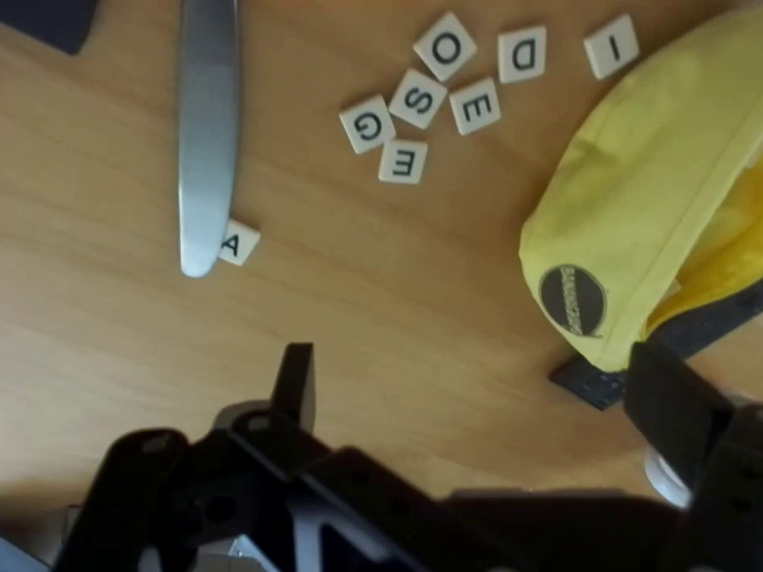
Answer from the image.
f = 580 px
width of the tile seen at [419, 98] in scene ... 0.7 in
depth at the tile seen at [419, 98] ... 9.2 in
